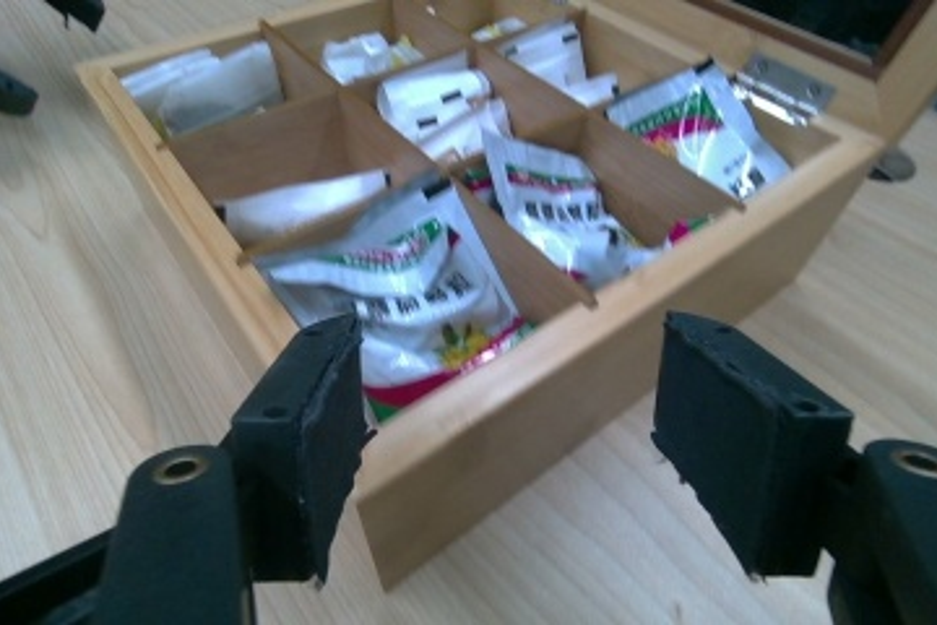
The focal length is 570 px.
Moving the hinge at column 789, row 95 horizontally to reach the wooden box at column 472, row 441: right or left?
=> left
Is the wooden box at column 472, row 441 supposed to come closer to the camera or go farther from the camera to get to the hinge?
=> farther
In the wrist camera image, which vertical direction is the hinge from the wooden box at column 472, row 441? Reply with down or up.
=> up
